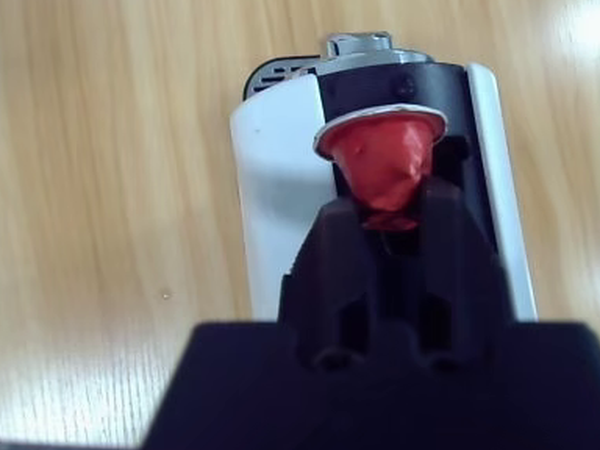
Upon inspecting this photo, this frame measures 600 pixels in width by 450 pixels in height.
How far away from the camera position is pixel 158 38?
0.34m

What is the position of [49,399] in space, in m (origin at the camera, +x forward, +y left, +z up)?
(0.334, 0.158, -0.112)

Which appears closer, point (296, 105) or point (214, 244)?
point (296, 105)

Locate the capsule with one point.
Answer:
(382, 160)

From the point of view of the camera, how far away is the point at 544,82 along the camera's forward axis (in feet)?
1.23

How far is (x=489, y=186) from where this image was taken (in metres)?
0.15

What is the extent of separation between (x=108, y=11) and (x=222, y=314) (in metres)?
0.22

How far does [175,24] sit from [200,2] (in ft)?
0.08

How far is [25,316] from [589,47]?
19.22 inches

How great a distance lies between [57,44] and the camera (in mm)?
339

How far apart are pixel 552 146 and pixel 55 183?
38.0 cm

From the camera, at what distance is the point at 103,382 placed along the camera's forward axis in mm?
338

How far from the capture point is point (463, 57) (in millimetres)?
367

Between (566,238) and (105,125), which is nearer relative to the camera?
(105,125)

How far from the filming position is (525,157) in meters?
0.37

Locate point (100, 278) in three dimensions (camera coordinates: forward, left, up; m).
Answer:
(0.339, 0.129, -0.035)

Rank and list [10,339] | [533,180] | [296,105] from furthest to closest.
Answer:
[533,180], [10,339], [296,105]

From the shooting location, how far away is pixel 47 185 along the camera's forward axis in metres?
0.34
